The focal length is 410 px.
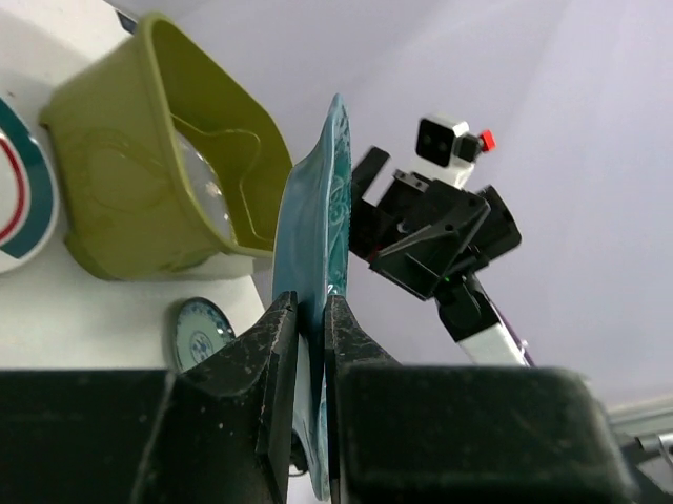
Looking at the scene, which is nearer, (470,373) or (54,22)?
(470,373)

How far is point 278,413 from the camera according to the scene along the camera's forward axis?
0.092m

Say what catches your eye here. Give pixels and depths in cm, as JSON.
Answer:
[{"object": "bin", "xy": [127, 158], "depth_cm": 39.5}, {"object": "white red-rimmed plate", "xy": [16, 201], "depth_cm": 38.0}]

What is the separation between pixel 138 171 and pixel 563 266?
71.7 cm

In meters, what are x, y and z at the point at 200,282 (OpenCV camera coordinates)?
(-0.199, 0.042, 0.640)

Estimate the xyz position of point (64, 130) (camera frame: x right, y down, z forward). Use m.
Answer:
(-0.272, -0.129, 0.420)

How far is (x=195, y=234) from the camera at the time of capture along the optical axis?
0.390 m

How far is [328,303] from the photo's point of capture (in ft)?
0.421

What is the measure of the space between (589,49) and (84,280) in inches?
33.28

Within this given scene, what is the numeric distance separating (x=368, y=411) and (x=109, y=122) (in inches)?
17.65

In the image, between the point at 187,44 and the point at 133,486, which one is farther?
the point at 187,44

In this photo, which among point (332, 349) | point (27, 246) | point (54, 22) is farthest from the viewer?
point (54, 22)

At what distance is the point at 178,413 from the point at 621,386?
0.953 meters

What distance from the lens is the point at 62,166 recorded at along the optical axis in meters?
0.425

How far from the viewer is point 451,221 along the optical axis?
0.345m

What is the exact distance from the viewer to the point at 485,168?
2.482ft

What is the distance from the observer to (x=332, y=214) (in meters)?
0.155

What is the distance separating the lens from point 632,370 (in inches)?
29.91
